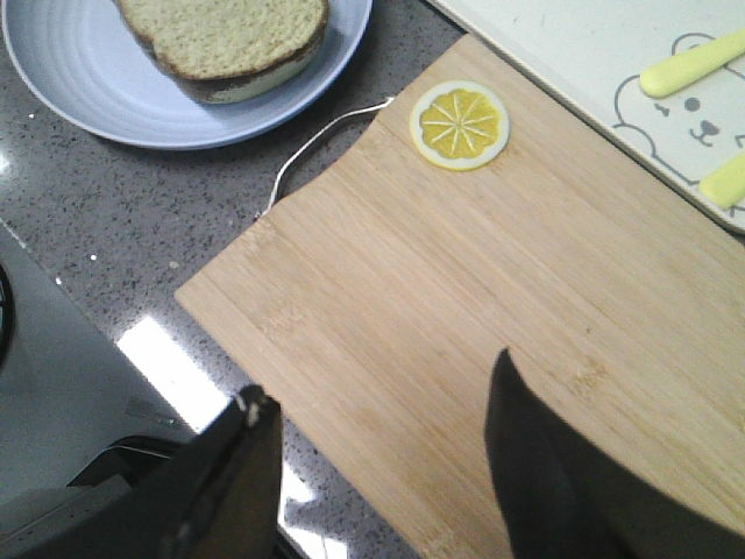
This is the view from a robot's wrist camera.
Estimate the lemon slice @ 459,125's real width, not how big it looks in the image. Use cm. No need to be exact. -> It measures about 6 cm.
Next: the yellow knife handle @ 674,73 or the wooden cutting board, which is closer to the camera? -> The wooden cutting board, it seems.
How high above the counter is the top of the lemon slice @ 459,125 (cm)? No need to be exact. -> It reaches 2 cm.
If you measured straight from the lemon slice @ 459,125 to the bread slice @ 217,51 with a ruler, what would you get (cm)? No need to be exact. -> I get 14 cm.
